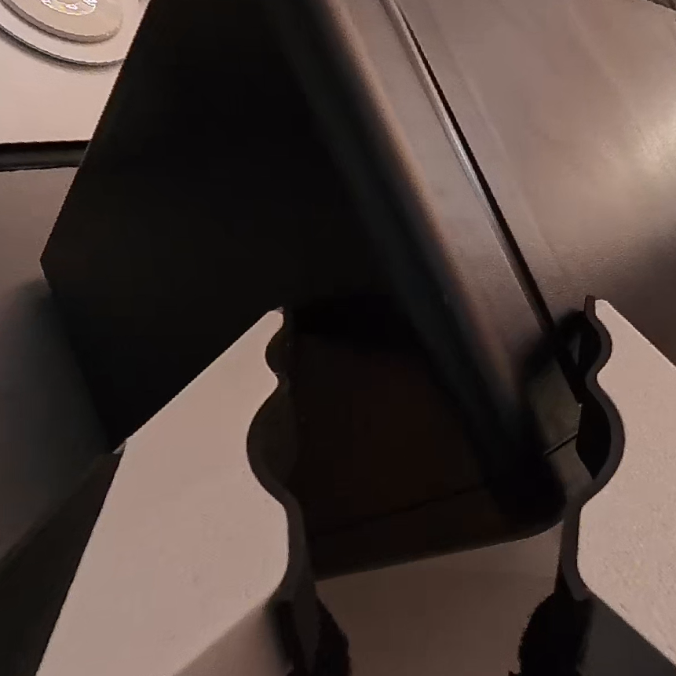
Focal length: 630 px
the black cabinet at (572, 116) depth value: 181 mm
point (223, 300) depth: 185 mm
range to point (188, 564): 78 mm
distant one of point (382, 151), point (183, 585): point (382, 151)
